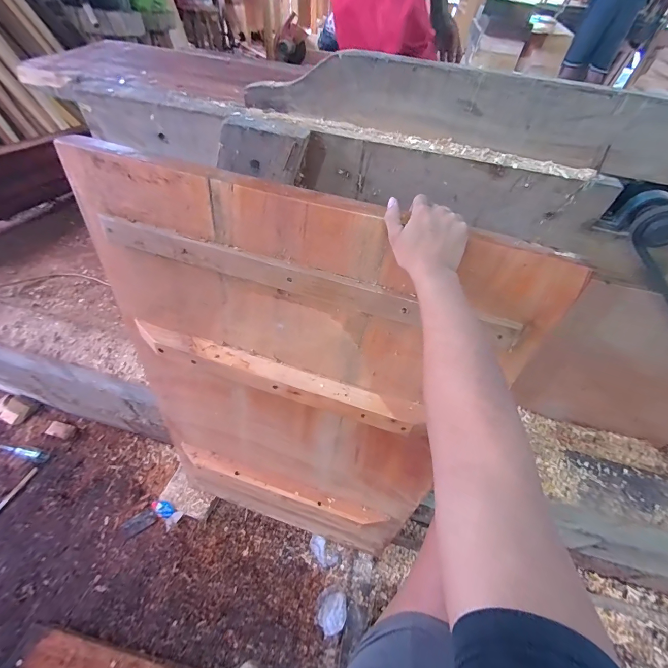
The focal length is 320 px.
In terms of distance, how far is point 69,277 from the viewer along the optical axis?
4.325 ft

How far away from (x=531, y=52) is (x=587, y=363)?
1.74 m

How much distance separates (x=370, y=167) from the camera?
572 millimetres

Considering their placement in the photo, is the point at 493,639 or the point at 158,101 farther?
the point at 158,101

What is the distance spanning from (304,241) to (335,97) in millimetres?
280

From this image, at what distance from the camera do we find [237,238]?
0.50 meters

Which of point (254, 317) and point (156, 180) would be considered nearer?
point (156, 180)

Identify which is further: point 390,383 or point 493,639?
point 390,383

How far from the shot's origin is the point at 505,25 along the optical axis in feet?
4.97

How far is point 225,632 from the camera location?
3.684ft

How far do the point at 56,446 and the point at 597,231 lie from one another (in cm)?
206.2

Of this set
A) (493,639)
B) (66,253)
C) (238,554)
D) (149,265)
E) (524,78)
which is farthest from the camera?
(66,253)

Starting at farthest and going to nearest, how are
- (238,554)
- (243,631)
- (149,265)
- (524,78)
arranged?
(238,554) → (243,631) → (149,265) → (524,78)

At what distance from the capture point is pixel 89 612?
1122mm

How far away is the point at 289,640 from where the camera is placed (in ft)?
3.67

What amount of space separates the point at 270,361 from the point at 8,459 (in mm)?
1572

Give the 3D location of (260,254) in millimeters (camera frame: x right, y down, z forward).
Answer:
(-117, -127, 508)

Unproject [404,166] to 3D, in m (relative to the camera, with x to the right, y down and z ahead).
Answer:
(0.123, -0.295, 0.554)

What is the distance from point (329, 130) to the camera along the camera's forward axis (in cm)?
55.4

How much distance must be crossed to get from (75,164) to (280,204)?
13.72 inches

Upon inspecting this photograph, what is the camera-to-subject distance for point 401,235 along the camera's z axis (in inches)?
15.66

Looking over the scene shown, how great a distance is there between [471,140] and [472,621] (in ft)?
2.03

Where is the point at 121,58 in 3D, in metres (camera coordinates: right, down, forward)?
(-0.492, -0.638, 0.734)
